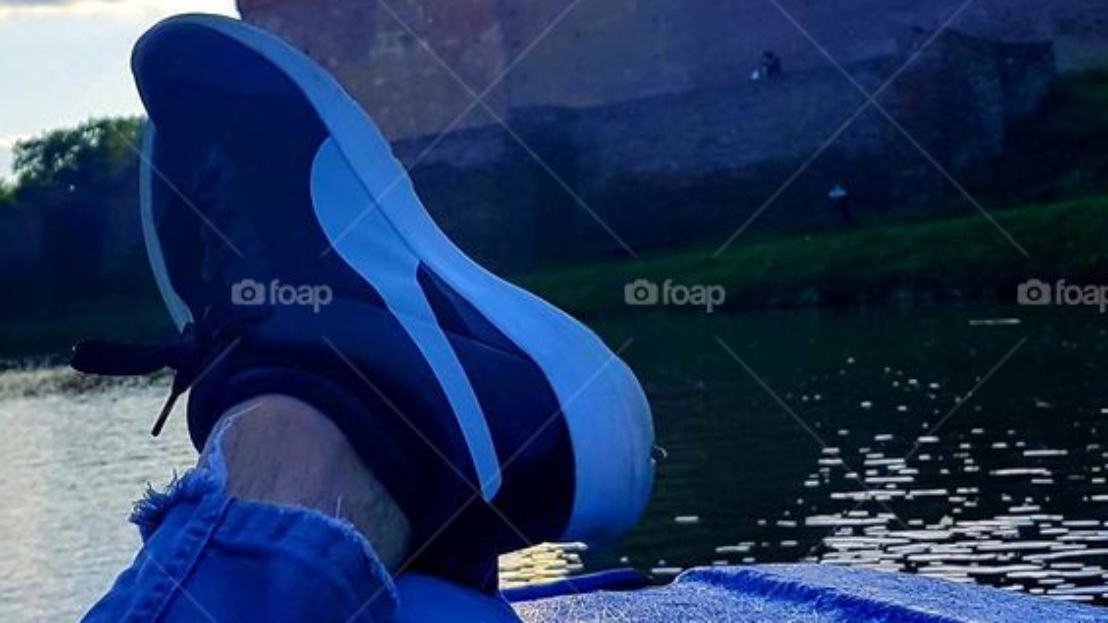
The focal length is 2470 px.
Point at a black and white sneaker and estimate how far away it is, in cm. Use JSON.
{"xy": [366, 305], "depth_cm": 96.9}
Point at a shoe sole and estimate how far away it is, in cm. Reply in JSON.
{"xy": [505, 305], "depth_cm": 98.0}
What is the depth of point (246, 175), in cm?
101.7
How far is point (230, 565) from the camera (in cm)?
87.9
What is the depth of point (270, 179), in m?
1.015
